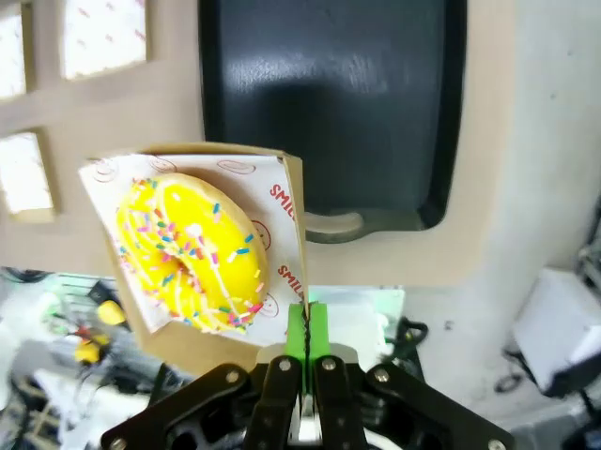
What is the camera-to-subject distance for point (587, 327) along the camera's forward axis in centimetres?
112.2

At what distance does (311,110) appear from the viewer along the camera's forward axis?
0.366m

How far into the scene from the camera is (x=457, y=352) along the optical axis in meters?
1.807

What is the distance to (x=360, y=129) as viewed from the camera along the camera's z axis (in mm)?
374

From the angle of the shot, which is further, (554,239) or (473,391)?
(473,391)

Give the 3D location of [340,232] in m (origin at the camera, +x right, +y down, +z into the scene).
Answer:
(0.047, 0.000, 0.413)

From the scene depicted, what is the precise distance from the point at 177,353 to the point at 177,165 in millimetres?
128

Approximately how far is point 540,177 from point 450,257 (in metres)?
1.192

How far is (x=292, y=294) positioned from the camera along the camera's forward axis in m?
0.164

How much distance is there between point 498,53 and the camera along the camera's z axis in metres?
0.321

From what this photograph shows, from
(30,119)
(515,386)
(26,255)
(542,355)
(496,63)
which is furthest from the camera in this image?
(515,386)

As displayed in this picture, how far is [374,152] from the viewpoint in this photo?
38.7cm

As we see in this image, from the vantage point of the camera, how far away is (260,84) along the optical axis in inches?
13.91

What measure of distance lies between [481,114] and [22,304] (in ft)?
3.305

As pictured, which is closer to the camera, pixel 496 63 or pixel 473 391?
pixel 496 63

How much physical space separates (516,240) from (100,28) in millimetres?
1703

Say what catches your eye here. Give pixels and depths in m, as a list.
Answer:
- yellow donut (192, 254): 0.143 m
- paper-lined cardboard box (293, 192): 0.139 m

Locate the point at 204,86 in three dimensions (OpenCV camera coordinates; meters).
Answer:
(-0.105, -0.158, 0.336)
